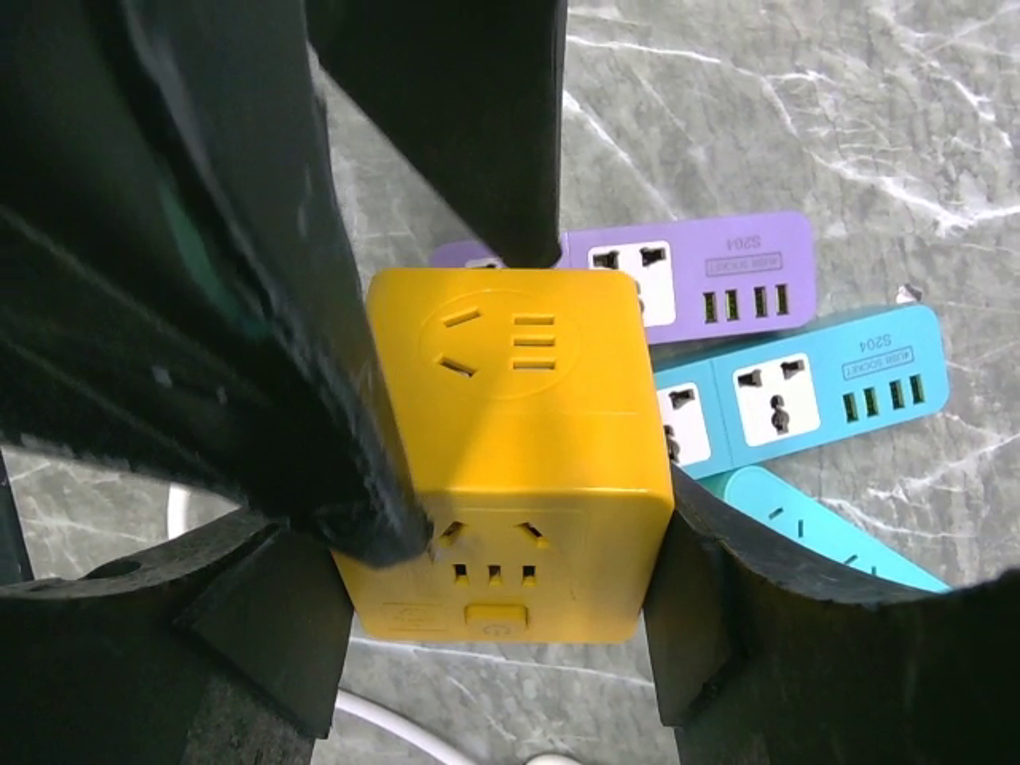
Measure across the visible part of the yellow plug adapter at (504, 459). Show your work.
True size ~ 7.4 cm
Opposite edges: (504, 270), (504, 639)
Size in the image = 639 - 270 = 369 px
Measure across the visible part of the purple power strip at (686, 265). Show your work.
True size ~ 4.7 cm
Opposite edges: (682, 222), (693, 338)
Size in the image = sqrt((693 - 682)**2 + (338 - 222)**2) = 117 px
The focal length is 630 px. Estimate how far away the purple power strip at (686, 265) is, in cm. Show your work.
Depth = focal length * true size / size in the image = 630 * 4.7 / 117 = 25.3 cm
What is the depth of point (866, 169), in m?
0.289
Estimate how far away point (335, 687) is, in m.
0.119
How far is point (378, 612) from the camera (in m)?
0.121
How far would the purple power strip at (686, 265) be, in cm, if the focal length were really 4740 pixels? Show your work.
Depth = focal length * true size / size in the image = 4740 * 4.7 / 117 = 190.4 cm
